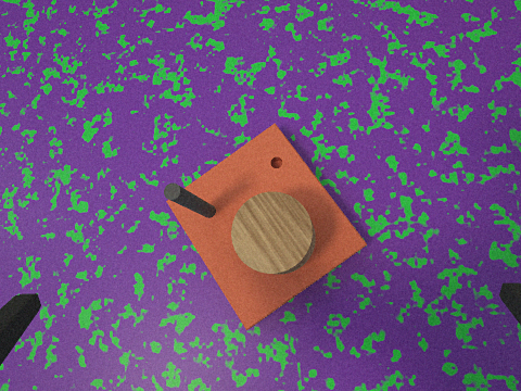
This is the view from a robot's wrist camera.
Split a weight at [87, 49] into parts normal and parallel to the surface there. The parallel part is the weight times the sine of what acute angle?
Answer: about 0 degrees
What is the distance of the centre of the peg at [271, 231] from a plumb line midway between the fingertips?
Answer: about 0.021 m
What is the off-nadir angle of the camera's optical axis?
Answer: about 16 degrees
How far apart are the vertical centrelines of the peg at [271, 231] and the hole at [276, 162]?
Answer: about 0.031 m
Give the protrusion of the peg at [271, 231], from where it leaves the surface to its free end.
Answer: about 0.021 m
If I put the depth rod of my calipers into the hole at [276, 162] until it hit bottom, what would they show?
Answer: about 0.005 m
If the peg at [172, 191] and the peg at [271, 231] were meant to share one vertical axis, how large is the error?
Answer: about 0.032 m
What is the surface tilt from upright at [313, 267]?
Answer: about 89 degrees
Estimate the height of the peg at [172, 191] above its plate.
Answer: about 0.039 m
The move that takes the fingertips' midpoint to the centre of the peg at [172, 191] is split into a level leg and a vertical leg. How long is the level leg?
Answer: about 0.048 m
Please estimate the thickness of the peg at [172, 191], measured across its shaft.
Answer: about 0.006 m
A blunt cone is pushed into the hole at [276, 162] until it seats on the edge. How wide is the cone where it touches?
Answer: about 0.005 m
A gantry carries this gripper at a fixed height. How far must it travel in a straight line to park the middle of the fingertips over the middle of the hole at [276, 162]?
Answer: about 0.052 m
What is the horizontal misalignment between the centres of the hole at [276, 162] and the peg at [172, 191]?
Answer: about 0.035 m
